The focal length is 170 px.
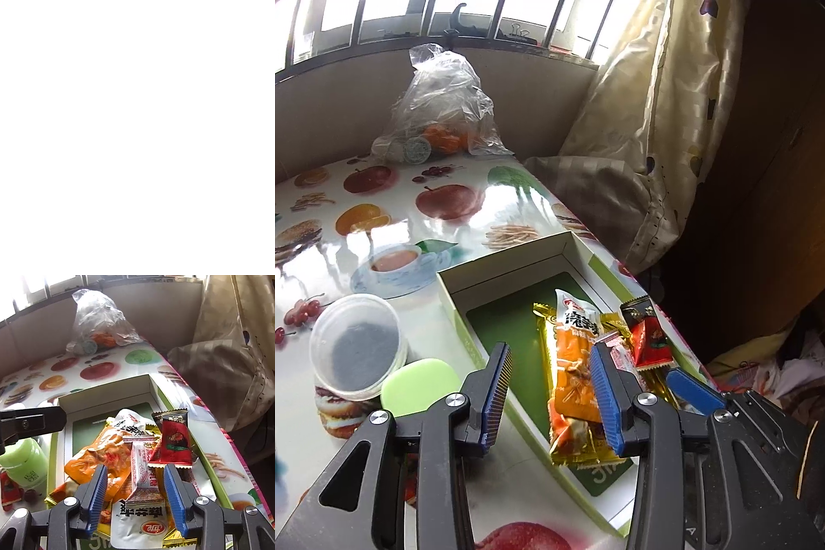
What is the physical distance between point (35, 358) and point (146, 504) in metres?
0.651

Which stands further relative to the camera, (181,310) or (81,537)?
(181,310)

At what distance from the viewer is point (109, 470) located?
0.488 feet

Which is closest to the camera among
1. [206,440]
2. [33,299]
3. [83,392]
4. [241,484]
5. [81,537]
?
[81,537]

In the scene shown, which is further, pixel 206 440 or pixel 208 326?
pixel 208 326

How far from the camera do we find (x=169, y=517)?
127mm

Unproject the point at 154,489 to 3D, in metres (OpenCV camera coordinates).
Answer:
(0.015, 0.063, 0.131)

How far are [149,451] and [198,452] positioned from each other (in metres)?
0.046

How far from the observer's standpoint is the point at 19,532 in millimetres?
46

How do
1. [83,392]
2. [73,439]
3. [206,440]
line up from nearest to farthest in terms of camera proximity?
1. [206,440]
2. [73,439]
3. [83,392]

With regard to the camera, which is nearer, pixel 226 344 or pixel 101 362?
pixel 101 362

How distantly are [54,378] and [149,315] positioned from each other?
40.9 centimetres

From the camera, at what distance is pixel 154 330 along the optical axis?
59.5 centimetres

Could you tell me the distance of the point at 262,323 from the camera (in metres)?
0.352

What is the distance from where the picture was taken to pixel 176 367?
1.957 feet

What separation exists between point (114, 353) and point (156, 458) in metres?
0.373

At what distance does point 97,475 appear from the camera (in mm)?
101

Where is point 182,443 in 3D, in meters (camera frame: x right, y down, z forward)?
(0.040, 0.027, 0.145)

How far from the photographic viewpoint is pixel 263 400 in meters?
0.405

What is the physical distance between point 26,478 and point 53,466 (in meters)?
0.037

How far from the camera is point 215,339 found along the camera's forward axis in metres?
0.538

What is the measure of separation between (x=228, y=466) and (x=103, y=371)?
315mm

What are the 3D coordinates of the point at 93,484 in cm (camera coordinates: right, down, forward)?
(-2.6, 4.2, 9.2)
